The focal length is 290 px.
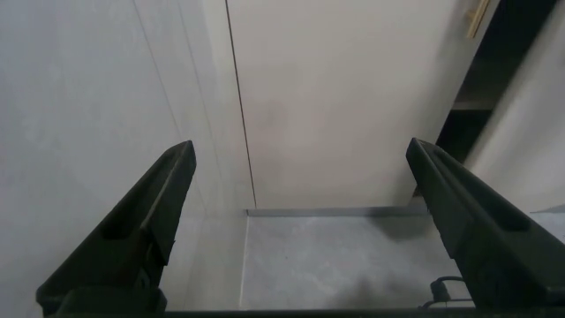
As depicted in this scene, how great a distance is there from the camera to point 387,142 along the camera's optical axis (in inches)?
21.64

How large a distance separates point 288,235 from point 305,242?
0.160 ft

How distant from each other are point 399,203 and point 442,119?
24.0cm

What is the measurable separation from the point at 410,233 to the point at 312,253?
10.67 inches

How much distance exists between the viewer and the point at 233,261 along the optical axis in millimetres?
569

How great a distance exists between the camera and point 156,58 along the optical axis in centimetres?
23.6

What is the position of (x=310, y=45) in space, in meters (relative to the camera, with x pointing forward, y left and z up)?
(0.416, -0.042, 0.169)

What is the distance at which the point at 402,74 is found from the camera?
0.454m

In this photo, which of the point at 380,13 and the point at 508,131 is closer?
the point at 380,13

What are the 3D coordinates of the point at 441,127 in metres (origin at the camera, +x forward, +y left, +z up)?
(0.530, -0.297, 0.064)

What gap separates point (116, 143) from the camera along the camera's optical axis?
0.180m

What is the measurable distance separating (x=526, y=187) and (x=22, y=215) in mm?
862

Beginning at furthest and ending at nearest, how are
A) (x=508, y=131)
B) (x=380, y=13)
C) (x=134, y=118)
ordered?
(x=508, y=131)
(x=380, y=13)
(x=134, y=118)

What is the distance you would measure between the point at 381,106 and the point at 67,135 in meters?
0.458

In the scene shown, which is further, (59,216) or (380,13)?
(380,13)

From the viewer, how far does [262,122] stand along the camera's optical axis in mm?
507

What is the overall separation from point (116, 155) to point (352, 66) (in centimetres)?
36.7

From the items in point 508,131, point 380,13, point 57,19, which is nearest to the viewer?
point 57,19

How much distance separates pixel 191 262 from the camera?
330 millimetres

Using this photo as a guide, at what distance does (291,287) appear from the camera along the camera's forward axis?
662 mm

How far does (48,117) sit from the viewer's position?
130mm

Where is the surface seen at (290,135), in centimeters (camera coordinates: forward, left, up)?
(53.0, -1.6, 4.9)

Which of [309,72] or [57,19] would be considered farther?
[309,72]
